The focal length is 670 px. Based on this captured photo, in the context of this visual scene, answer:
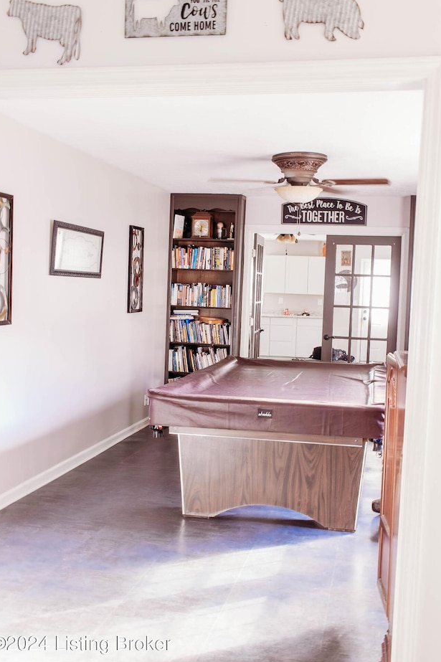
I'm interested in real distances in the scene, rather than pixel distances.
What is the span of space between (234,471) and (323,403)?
0.76m

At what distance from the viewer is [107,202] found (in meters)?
5.74

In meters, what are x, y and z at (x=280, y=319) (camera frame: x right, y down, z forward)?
(1.09, -0.21, 12.03)

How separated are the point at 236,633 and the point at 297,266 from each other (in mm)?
9708

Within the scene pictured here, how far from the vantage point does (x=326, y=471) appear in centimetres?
403

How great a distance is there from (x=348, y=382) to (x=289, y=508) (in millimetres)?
1324

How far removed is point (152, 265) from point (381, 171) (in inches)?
101

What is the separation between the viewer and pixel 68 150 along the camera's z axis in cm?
499

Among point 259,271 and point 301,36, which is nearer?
point 301,36

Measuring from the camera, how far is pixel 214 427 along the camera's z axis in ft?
12.7

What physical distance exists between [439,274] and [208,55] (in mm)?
1132

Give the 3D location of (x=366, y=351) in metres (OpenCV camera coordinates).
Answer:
(1.60, 0.23, 7.32)

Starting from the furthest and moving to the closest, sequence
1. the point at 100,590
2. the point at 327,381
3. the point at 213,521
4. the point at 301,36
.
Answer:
the point at 327,381 > the point at 213,521 > the point at 100,590 > the point at 301,36

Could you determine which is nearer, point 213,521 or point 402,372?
point 402,372

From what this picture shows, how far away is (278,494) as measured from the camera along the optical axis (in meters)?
4.11

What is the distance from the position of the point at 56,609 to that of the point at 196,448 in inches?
56.2

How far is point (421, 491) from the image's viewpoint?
85.1 inches

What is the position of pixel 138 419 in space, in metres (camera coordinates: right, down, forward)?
(-0.83, 0.90, 6.79)

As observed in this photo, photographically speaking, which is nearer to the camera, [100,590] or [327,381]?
[100,590]

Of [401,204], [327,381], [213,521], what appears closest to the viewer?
[213,521]

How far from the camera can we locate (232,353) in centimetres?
738

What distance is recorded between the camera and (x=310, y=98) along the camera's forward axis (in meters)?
3.42

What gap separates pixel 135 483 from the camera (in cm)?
488
